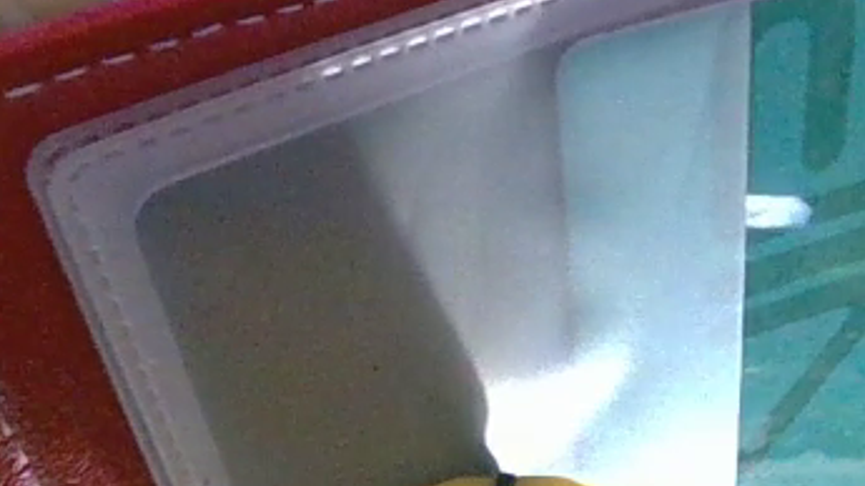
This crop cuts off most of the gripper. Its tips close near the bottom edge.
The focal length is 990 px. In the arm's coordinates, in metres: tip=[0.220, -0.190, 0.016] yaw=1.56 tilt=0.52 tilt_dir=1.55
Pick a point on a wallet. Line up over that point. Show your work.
Wallet: at (246, 251)
Going straight down, the gripper lands at: (505, 469)
Error right in the image ≈ -0.020 m
Error up in the image ≈ 0.031 m
Image right, in the arm's axes = (cos(yaw), sin(yaw)) = (cos(1.56), sin(1.56)) = (0.011, 1.000)
Image up, in the arm's axes = (-sin(yaw), cos(yaw)) = (-1.000, 0.011)
Move = error right × image right + error up × image up = -0.020 × (0.011, 1.000) + 0.031 × (-1.000, 0.011) = (-0.031, -0.020) m
Goal = tip + move = (0.220, -0.190) + (-0.031, -0.020) = (0.189, -0.210) m
Length of the move = √((-0.031)² + (-0.020)²) = 0.037 m
Lined up already (within 0.02 m)? 0.037 ≥ 0.02, so no
